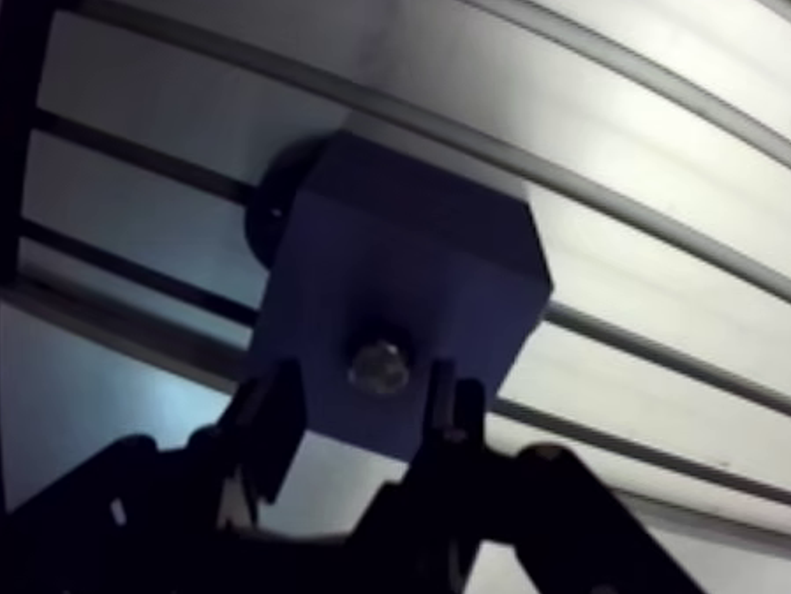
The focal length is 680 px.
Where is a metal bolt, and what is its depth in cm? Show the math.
Pixel: (379, 371)
Endpoints: (354, 355), (408, 382)
Apparent span = √((408 - 354)² + (382 - 355)²) = 60 px
Actual span ≈ 1.7 cm
Distance from the camera = focal length × actual span / apparent span = 680 × 1.7 / 60 = 19.3 cm
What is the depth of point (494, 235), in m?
0.202
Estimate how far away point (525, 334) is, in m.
0.192
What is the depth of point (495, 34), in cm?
21.6
